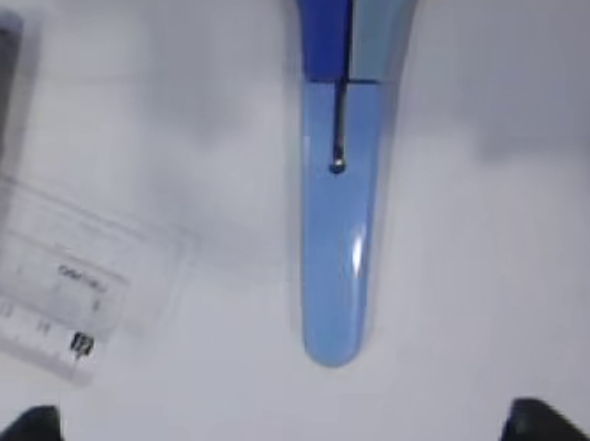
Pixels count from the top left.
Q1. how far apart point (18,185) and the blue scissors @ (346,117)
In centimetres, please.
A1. around 8.4 cm

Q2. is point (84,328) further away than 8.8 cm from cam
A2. yep

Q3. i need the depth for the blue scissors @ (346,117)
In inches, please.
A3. around 7.7 in

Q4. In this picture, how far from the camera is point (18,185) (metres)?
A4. around 0.216 m

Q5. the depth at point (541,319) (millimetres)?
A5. around 206 mm

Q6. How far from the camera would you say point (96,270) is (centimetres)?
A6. around 20.5 cm

